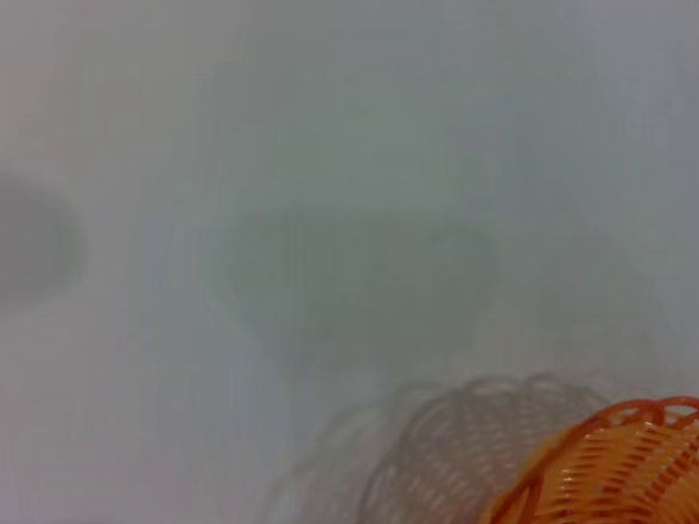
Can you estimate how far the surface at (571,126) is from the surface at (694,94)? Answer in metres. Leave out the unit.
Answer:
0.148
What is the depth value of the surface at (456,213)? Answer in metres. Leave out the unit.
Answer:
0.277
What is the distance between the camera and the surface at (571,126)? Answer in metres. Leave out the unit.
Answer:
0.346
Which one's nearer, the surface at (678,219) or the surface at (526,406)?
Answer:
surface at (526,406)
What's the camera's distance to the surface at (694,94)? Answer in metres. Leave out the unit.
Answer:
0.446
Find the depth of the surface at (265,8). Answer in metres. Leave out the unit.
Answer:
0.244
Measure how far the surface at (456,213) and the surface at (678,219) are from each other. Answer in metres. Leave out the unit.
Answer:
0.172
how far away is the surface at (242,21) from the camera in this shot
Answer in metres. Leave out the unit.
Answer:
0.236
